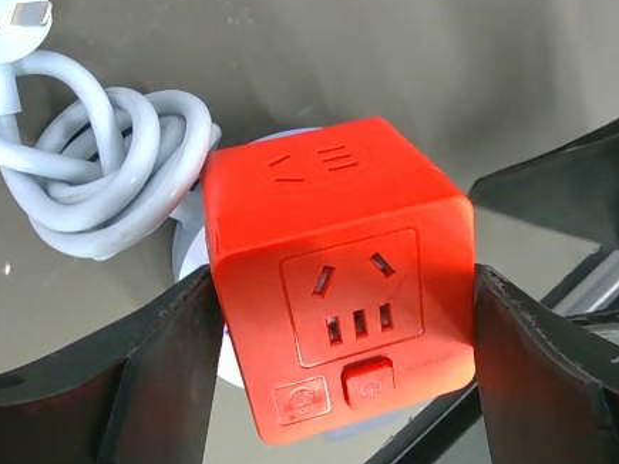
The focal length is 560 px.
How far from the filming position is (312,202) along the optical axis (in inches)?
4.97

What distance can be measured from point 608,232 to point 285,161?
0.176 m

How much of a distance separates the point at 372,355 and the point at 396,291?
18 mm

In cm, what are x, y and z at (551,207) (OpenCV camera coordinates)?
(10.9, -1.1, 24.4)

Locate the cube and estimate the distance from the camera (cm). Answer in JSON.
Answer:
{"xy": [343, 292], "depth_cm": 12.4}

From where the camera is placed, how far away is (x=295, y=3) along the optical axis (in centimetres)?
20.2

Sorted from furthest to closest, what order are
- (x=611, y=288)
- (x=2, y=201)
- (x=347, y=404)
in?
(x=611, y=288) > (x=2, y=201) > (x=347, y=404)

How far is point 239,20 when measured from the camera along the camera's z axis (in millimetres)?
195

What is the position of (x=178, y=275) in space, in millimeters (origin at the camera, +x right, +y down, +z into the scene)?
(-46, 15, 202)

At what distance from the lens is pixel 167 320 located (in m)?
0.105

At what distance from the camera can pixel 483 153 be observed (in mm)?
269

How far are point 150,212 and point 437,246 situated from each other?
76 mm

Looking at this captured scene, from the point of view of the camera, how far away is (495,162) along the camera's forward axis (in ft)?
0.905

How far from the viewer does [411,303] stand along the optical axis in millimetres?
129

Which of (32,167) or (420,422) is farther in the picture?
(420,422)

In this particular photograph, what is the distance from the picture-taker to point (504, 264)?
0.996 feet

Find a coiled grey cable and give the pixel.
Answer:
[80, 171]

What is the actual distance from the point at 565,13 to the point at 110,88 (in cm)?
22.3

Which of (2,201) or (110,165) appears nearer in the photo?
(110,165)
